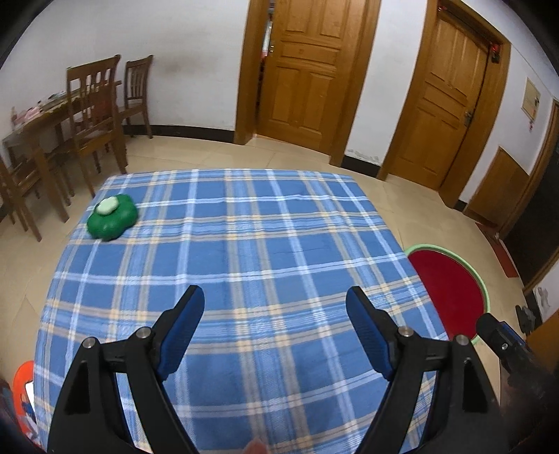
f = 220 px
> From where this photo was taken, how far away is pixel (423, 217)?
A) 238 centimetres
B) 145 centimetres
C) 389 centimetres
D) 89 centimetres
B
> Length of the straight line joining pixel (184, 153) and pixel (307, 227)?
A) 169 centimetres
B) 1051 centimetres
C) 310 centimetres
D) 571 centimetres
A
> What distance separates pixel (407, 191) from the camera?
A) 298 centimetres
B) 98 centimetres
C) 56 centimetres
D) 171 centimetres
D
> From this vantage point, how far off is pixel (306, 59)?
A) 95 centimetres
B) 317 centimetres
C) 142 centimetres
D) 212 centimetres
C
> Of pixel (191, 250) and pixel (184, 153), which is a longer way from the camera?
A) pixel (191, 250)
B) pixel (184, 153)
B
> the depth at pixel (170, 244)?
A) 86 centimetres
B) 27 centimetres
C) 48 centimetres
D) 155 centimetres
B
